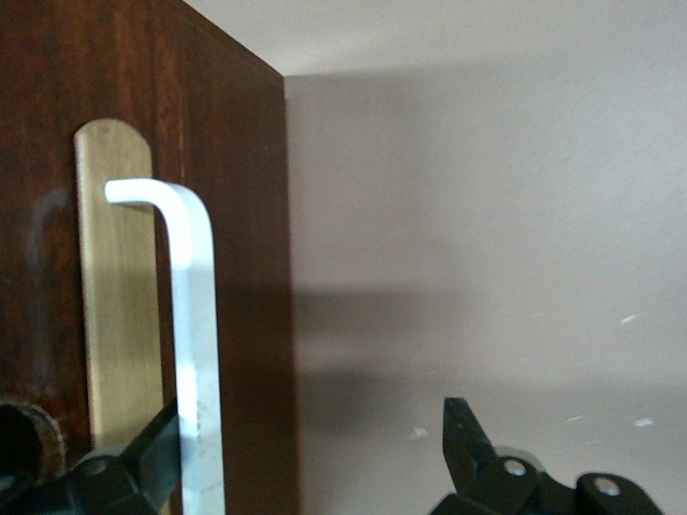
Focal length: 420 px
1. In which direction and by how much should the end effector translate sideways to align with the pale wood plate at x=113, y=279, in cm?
Left: 6.6 cm
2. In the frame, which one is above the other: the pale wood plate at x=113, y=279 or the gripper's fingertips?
The pale wood plate at x=113, y=279
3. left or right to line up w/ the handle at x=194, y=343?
Left
